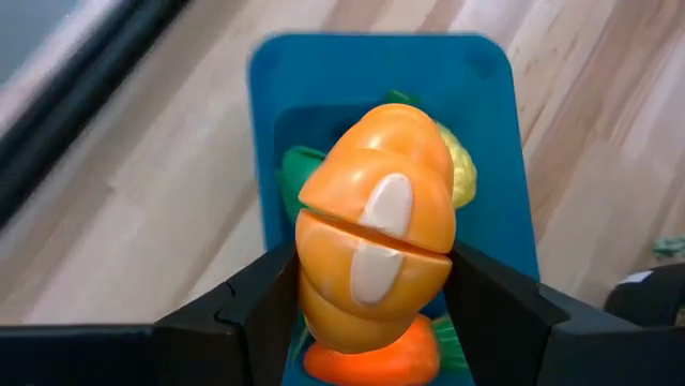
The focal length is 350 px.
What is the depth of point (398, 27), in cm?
23.0
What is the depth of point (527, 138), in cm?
24.4
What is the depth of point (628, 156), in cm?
26.1
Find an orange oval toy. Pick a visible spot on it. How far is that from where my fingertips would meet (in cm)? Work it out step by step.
Where the fingertips would meet: at (376, 256), depth: about 11.0 cm
Orange oval toy: at (377, 226), depth: about 8.0 cm
Ahead = object depth - fingertip depth = 8.0 - 11.0 = -3.0 cm
Right of the fingertips: about -0.3 cm
Down from the fingertips: about -1.2 cm
Distance = sqrt(ahead^2 + right^2 + down^2) = sqrt((-3.0)^2 + (-0.3)^2 + (-1.2)^2) = 3.2 cm
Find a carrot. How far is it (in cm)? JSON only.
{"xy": [402, 364], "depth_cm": 17.2}
